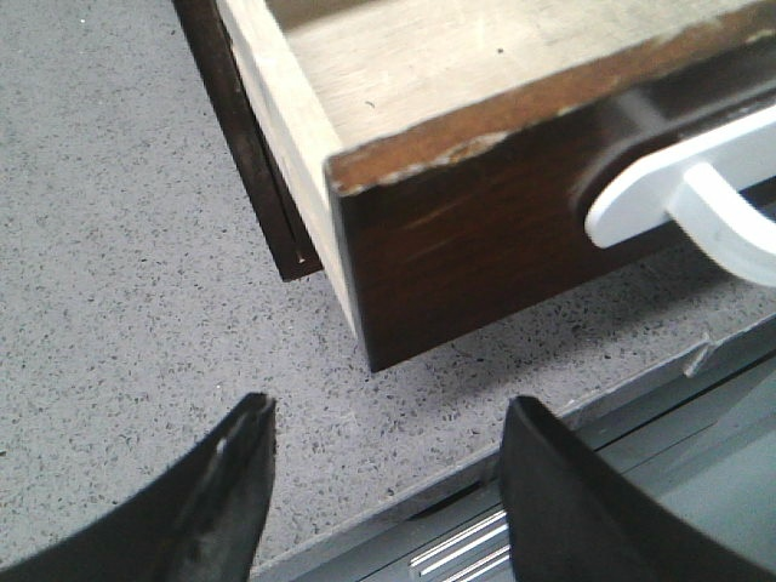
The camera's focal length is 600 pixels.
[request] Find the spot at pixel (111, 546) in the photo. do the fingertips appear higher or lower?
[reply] higher
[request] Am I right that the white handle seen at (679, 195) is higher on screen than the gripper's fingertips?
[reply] yes
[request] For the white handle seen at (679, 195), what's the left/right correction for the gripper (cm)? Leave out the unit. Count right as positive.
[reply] 6.7
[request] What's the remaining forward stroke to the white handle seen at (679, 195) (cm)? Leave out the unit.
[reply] 3.5
